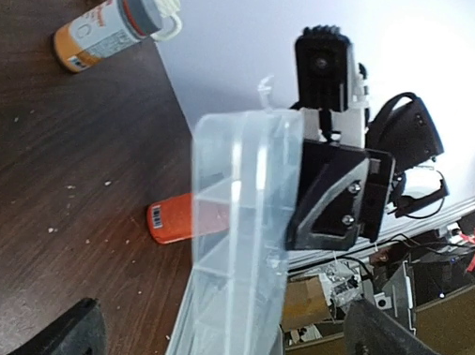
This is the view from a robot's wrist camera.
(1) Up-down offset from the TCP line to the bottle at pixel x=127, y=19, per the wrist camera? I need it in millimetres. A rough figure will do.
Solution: up: 94
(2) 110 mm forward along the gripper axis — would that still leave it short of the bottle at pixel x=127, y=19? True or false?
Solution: true
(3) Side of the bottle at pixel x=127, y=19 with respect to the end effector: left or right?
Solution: left
